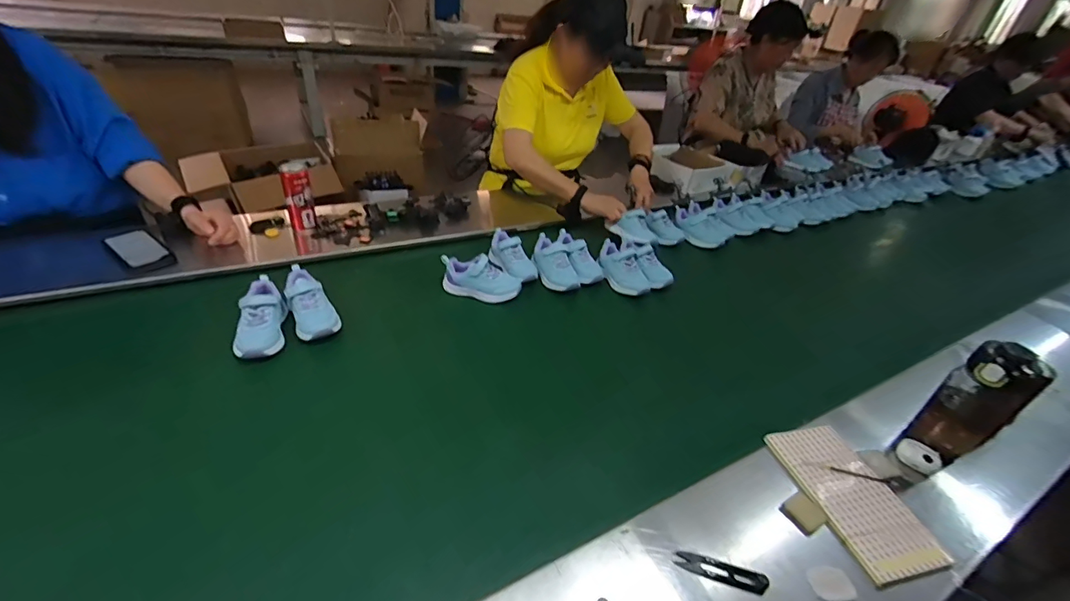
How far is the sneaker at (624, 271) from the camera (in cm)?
107.2
